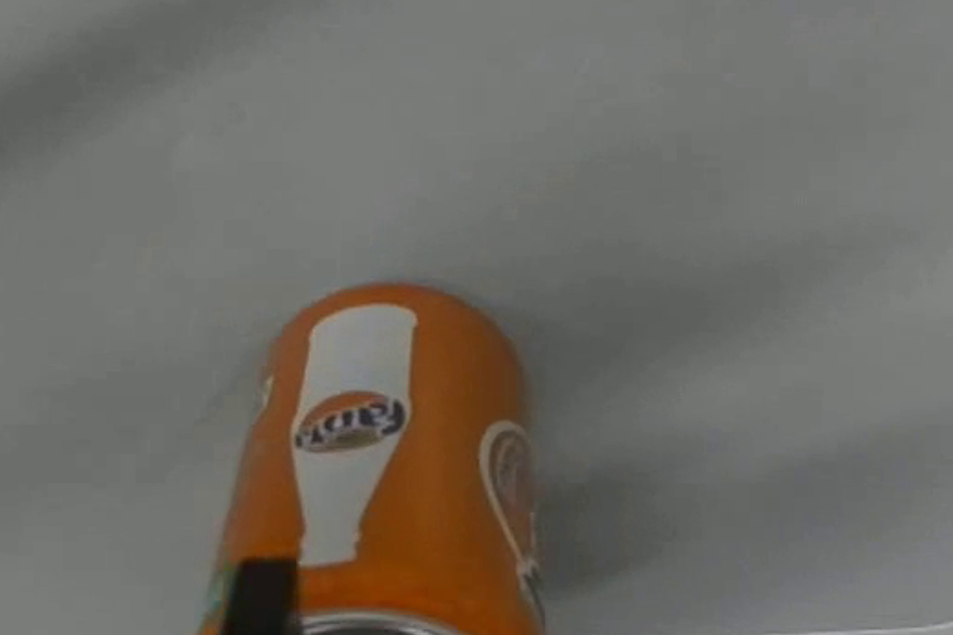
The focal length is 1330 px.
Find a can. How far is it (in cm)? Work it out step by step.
Location: (386, 471)
Opposite edges: (231, 507), (538, 585)
Size in the image = √((538 - 231)² + (585 - 507)²) = 317 px
Actual size ≈ 5.2 cm
Depth = focal length · actual size / size in the image = 1330 · 5.2 / 317 = 21.8 cm
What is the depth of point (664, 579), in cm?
31.3
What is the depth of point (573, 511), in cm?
30.3
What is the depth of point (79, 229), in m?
0.269
